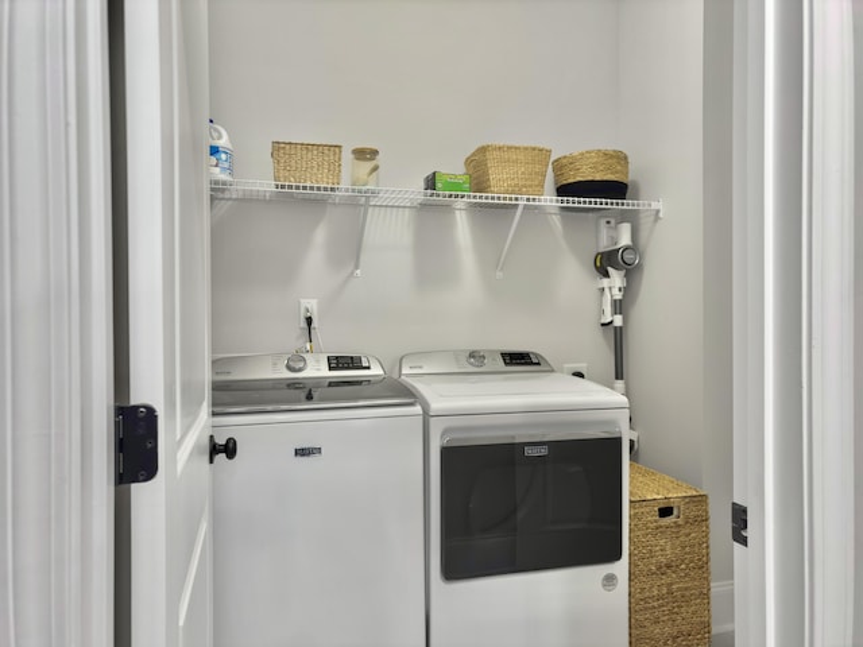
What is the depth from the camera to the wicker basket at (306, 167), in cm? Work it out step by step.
Edge pixels: (272, 163), (341, 165)
Physical size parallel to the image plane ≈ 24.7 cm
Size in the image = sqrt((341 - 272)^2 + (165 - 163)^2) = 69 px
Focal length ≈ 580 px
Distance from the camera = focal length * physical size / size in the image = 580 * 24.7 / 69 = 207.6 cm
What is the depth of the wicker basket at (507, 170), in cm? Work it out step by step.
Edge pixels: (463, 162), (549, 167)
Physical size parallel to the image plane ≈ 32.9 cm
Size in the image = sqrt((549 - 463)^2 + (167 - 162)^2) = 86 px
Distance from the camera = focal length * physical size / size in the image = 580 * 32.9 / 86 = 221.9 cm
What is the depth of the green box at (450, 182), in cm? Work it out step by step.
Edge pixels: (423, 180), (470, 185)
Physical size parallel to the image plane ≈ 18.1 cm
Size in the image = sqrt((470 - 423)^2 + (185 - 180)^2) = 47 px
Distance from the camera = focal length * physical size / size in the image = 580 * 18.1 / 47 = 223.4 cm
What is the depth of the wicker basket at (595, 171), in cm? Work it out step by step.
Edge pixels: (552, 172), (629, 175)
Physical size parallel to the image plane ≈ 31.5 cm
Size in the image = sqrt((629 - 552)^2 + (175 - 172)^2) = 77 px
Distance from the camera = focal length * physical size / size in the image = 580 * 31.5 / 77 = 237.3 cm
